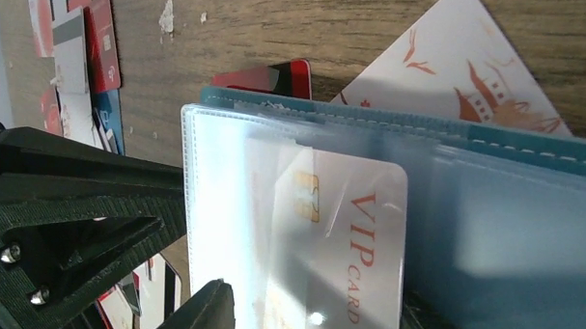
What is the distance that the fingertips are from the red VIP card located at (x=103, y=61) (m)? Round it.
0.21
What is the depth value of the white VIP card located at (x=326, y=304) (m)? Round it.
0.09
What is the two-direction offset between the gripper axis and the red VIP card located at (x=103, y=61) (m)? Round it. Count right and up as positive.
(-0.12, 0.03)
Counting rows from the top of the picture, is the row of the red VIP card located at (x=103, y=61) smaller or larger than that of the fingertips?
smaller
